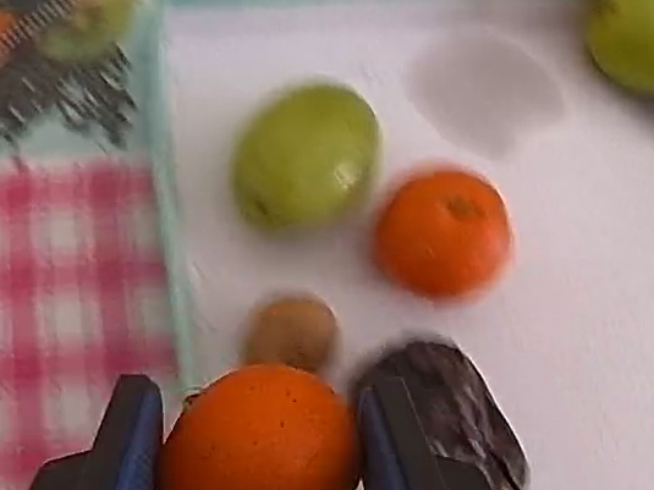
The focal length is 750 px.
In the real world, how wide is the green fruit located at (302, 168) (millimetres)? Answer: About 40 millimetres, judging by the image.
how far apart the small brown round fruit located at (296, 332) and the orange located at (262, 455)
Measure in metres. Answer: Approximately 0.083 metres.
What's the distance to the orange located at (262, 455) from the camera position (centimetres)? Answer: Depth: 10.4 centimetres.
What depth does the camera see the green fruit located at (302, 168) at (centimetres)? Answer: Around 19.4 centimetres.
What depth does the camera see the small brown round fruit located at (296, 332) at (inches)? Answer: That's 7.4 inches.
